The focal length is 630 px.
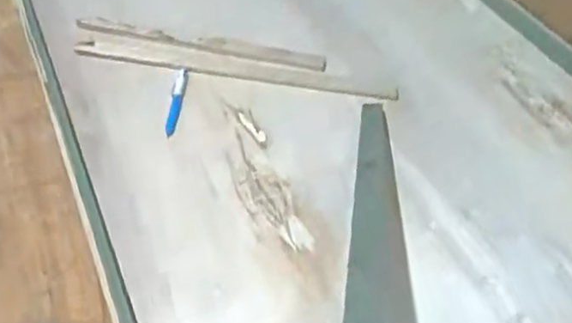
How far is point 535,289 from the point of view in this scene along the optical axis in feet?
2.42

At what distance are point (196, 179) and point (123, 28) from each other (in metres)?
0.36

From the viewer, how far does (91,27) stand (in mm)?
1018

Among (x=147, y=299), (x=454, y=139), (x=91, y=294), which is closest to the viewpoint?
(x=91, y=294)

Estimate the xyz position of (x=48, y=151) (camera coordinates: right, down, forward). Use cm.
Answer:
(-31.2, -1.3, 81.9)

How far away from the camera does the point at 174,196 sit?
2.664ft

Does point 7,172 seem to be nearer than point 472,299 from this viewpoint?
No

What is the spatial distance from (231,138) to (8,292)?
337 millimetres

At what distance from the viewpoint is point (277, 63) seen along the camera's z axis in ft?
3.26

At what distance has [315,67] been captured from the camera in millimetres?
991

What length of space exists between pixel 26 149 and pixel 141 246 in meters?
0.20

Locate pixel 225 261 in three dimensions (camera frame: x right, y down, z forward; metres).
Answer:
(-0.072, 0.119, 0.748)

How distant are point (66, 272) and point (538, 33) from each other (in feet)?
3.10

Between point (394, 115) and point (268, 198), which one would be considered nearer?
point (268, 198)

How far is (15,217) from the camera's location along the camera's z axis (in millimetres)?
763

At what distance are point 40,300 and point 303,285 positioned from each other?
0.951 ft

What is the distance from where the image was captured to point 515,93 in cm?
98.6

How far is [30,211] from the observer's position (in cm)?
76.9

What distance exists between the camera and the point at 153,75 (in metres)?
0.95

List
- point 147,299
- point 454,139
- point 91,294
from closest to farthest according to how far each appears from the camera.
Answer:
1. point 91,294
2. point 147,299
3. point 454,139

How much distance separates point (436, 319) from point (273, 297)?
185mm

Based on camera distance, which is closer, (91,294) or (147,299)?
(91,294)

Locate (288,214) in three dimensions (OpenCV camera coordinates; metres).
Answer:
(0.003, 0.065, 0.774)
